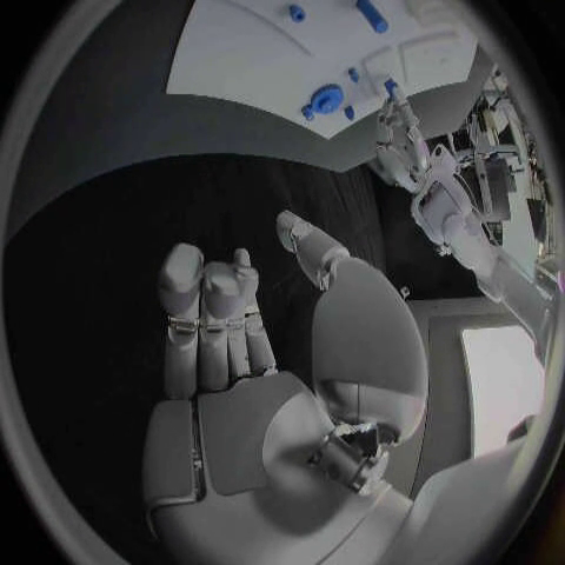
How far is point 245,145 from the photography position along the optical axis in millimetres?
299

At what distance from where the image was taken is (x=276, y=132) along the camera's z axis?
28.9cm

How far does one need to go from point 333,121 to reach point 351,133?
0.402ft

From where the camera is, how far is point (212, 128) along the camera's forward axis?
209 mm

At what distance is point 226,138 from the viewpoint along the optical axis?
250 mm

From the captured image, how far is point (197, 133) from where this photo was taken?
0.201 m

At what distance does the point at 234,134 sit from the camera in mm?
251

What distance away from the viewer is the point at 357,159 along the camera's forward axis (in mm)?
593

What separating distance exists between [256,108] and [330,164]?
502 millimetres

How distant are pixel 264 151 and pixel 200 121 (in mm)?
204

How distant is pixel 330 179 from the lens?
118.7 cm

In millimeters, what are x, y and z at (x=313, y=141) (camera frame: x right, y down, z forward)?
(101, -317, 375)

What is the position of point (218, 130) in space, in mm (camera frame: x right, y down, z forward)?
(-105, -215, 219)

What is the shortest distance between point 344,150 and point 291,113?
34.5 cm

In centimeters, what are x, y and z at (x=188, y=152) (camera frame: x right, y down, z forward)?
(-17.1, -19.9, 23.6)

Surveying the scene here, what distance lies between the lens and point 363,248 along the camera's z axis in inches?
69.79
